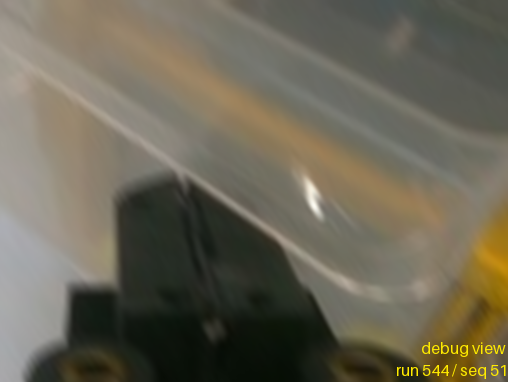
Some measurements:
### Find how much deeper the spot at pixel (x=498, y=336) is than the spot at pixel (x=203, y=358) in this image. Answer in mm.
I'd say 97 mm.

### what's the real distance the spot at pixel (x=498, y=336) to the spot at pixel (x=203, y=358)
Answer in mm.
Just about 113 mm.

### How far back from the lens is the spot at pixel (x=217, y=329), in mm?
About 83 mm from the camera.

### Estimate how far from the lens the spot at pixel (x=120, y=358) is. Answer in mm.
The spot at pixel (x=120, y=358) sits about 73 mm away.

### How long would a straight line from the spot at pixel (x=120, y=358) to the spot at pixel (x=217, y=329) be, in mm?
Straight line: 13 mm.

